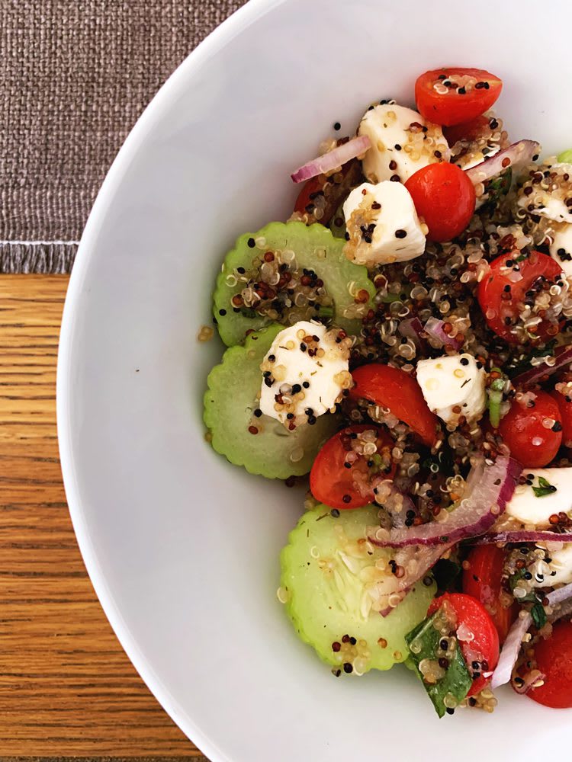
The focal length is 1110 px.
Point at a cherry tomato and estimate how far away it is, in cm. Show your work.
Location: (480, 634)
Edge pixels: (457, 593), (487, 680)
Apparent size = sqrt((487 - 457)^2 + (680 - 593)^2) = 92 px
True size: about 2.2 cm
Distance from the camera = focal length * true size / apparent size = 1110 * 2.2 / 92 = 26.5 cm
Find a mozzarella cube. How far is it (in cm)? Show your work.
Location: (303, 373)
Edge pixels: (282, 423), (325, 326)
Apparent size = sqrt((325 - 282)^2 + (423 - 326)^2) = 106 px
True size: about 2.5 cm
Distance from the camera = focal length * true size / apparent size = 1110 * 2.5 / 106 = 26.2 cm
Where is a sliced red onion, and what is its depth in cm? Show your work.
Location: (467, 512)
Edge pixels: (380, 545), (522, 469)
Apparent size = sqrt((522 - 380)^2 + (545 - 469)^2) = 161 px
True size: about 3.9 cm
Distance from the camera = focal length * true size / apparent size = 1110 * 3.9 / 161 = 26.9 cm
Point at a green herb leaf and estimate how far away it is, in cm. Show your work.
Location: (452, 672)
Edge pixels: (419, 624), (457, 702)
Apparent size = sqrt((457 - 419)^2 + (702 - 624)^2) = 87 px
True size: about 2.1 cm
Distance from the camera = focal length * true size / apparent size = 1110 * 2.1 / 87 = 26.8 cm
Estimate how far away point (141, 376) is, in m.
0.261
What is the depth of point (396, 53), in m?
0.273
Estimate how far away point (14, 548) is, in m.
0.321
